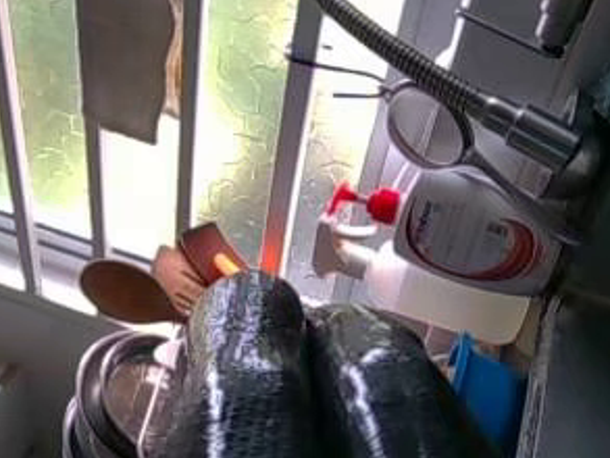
Farther one, the spot at pixel <546, 40> or the spot at pixel <329, 123>?
The spot at pixel <329, 123>.
If you stretched a string from the spot at pixel <404, 71> straight to the spot at pixel <311, 57>, how long would it be? A rough figure will do.
0.30 m.
How far away does the spot at pixel <67, 198> sit from the point where this was shot? A rough figure will do.
1.05 m.
Is it more than 1.2 m from the camera to the spot at pixel <573, 259>? Reply YES or NO.
NO.
How far is the spot at pixel <182, 240> from me, looking through this camera? A rough figure will do.
0.92 m.
The spot at pixel <404, 71> or the spot at pixel <311, 57>: which one is farther away from the camera?
The spot at pixel <311, 57>.
Roughly how far is the spot at pixel <329, 123> from the spot at pixel <546, 40> in the actual scene? A rough figure will do.
0.29 m.
how far apart the spot at pixel <182, 240> and the spot at pixel <573, 259>
A rough figure will do.
0.43 m.
